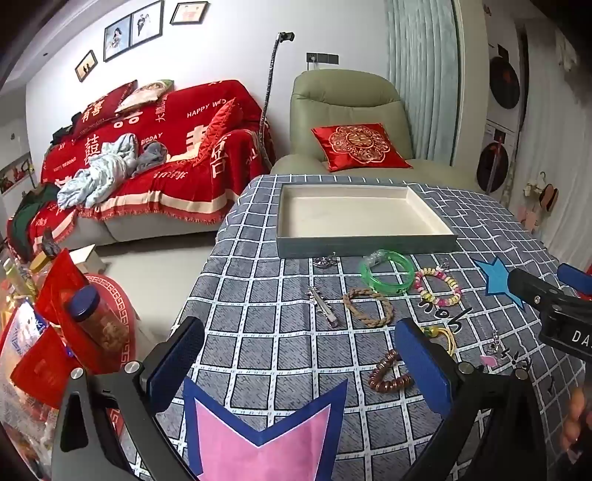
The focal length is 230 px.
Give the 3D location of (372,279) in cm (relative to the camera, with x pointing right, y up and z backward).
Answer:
(9.1, -3.2, -27.2)

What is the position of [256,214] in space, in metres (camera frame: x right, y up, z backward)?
(-0.080, 0.073, -0.426)

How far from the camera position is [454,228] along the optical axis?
1.285 ft

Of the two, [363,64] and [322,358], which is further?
[363,64]

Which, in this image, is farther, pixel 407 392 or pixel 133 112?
pixel 133 112

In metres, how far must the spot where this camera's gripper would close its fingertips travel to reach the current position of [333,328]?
0.12

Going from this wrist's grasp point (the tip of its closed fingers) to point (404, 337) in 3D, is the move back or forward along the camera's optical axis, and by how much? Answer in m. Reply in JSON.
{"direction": "back", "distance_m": 0.037}

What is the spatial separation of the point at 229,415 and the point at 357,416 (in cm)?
11.1

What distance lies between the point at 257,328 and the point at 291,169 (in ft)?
2.40

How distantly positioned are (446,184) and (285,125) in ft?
4.26

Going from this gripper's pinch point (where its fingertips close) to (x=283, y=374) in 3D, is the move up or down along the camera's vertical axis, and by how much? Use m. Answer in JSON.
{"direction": "down", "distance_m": 0.078}

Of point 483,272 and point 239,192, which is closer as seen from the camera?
point 483,272

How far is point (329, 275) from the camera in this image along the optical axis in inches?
11.60

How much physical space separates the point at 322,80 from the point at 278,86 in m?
0.50

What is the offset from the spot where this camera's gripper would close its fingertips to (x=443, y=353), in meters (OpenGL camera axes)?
(0.058, -0.005, 0.060)

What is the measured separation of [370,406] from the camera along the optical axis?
0.526ft

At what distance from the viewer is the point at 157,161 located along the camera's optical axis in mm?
1199

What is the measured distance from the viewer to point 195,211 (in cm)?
100.8

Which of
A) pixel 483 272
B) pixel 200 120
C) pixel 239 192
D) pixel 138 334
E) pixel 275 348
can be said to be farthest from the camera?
pixel 200 120

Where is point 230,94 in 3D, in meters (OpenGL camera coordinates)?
(-0.475, 1.098, -1.255)

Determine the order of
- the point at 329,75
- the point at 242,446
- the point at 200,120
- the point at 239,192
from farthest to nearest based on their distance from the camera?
the point at 200,120 → the point at 329,75 → the point at 239,192 → the point at 242,446

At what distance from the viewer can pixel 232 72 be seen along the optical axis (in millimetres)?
1323

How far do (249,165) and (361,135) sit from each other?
595 mm

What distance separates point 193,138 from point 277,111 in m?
0.68

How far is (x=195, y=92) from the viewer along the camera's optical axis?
120.8 centimetres

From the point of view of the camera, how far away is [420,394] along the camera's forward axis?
6.35 inches

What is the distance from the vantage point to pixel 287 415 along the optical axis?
159 millimetres
